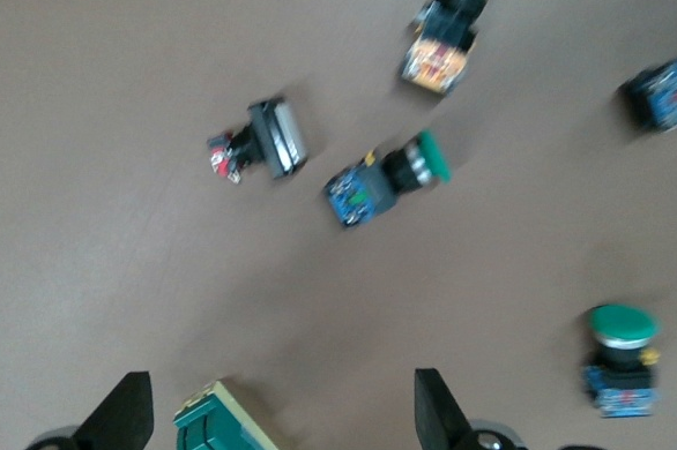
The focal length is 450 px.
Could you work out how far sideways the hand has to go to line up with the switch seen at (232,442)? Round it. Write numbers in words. Five centimetres to the left.
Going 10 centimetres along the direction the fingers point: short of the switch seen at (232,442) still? Yes.
